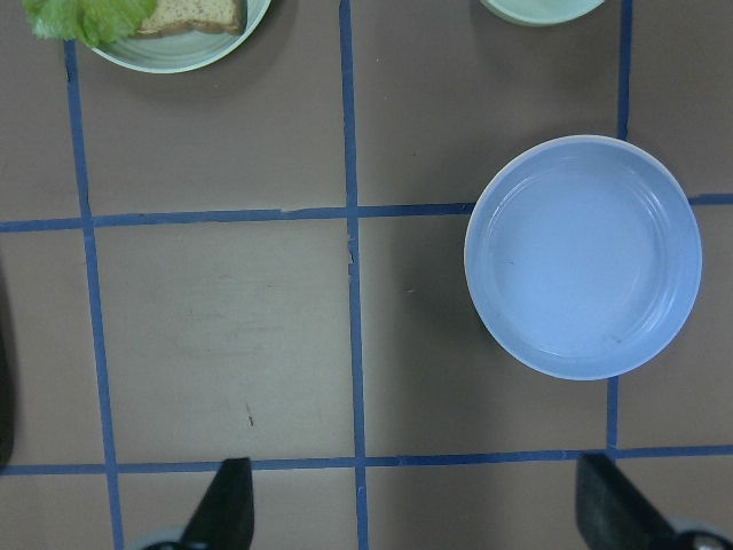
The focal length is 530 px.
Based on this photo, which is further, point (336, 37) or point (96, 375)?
point (96, 375)

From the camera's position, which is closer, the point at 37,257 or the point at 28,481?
the point at 37,257

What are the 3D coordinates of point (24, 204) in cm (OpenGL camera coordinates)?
(-30.8, 6.5, -47.3)

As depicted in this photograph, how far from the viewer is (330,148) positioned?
46.8 centimetres

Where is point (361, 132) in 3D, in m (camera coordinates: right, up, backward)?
(-0.007, 0.127, -0.467)

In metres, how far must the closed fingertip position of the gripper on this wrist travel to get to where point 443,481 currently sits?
0.379

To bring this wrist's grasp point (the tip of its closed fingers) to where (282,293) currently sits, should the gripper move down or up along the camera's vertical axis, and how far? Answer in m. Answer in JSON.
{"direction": "up", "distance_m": 0.042}

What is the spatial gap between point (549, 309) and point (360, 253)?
0.581 feet

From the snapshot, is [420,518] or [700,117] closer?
[700,117]

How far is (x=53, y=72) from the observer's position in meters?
0.460

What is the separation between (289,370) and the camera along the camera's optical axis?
0.495 m

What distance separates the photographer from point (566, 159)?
0.452m

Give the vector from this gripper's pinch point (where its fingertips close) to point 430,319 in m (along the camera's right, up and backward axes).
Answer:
(0.043, 0.019, -0.328)

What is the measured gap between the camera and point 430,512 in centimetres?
51.3

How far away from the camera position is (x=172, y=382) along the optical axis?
1.627ft

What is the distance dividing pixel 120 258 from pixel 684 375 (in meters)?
0.530

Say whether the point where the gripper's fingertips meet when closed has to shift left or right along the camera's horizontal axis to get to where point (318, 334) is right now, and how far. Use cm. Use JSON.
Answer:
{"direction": "left", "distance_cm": 5.9}

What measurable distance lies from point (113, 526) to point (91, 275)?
247mm

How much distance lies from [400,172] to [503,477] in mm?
304

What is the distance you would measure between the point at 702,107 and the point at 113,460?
0.627 meters

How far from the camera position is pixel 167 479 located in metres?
0.509

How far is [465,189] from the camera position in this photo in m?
0.473

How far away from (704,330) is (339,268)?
342 millimetres

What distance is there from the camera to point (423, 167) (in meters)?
0.470

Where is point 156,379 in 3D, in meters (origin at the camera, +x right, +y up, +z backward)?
(-0.199, -0.096, -0.496)
